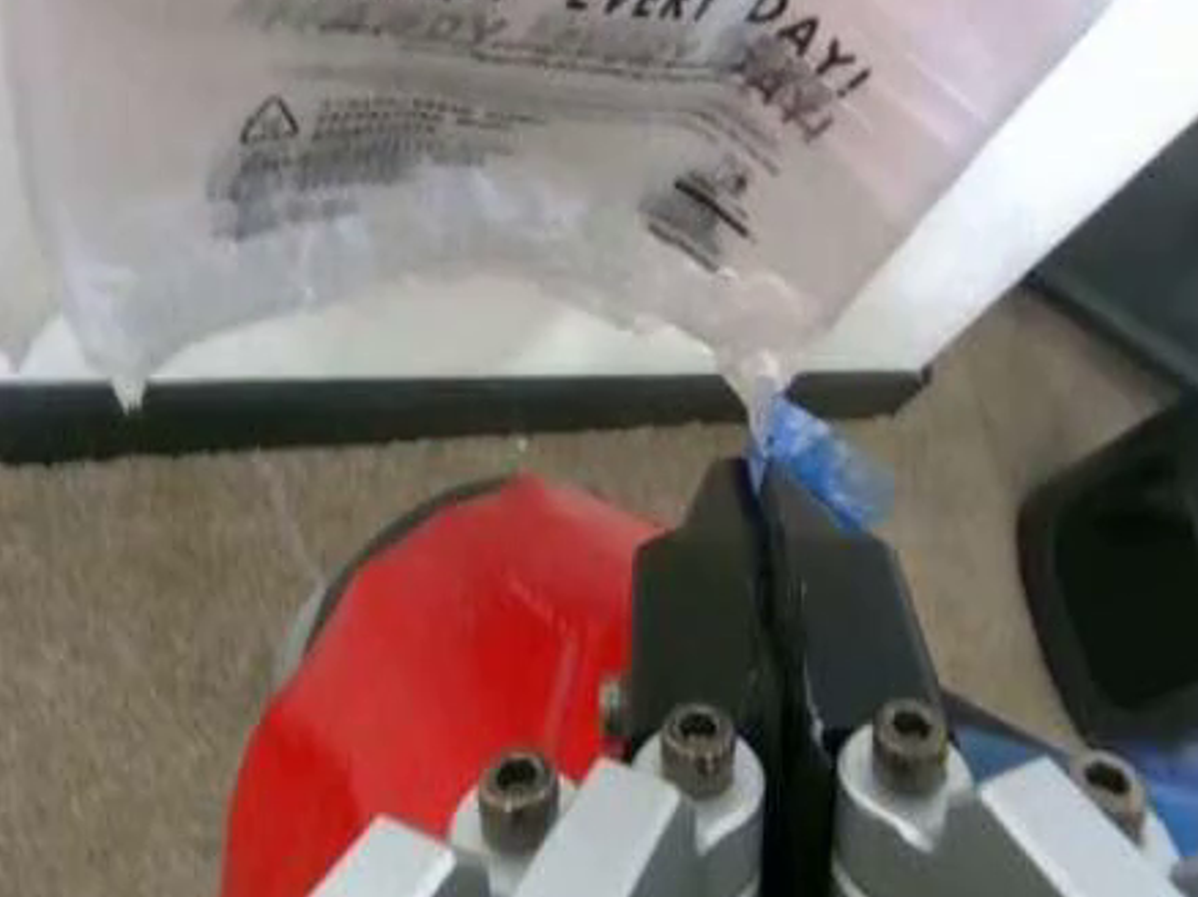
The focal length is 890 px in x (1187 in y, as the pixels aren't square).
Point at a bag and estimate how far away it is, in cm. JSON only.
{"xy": [649, 83], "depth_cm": 33.8}
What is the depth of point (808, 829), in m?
0.09
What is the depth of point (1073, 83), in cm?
51.2
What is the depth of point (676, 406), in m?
0.67
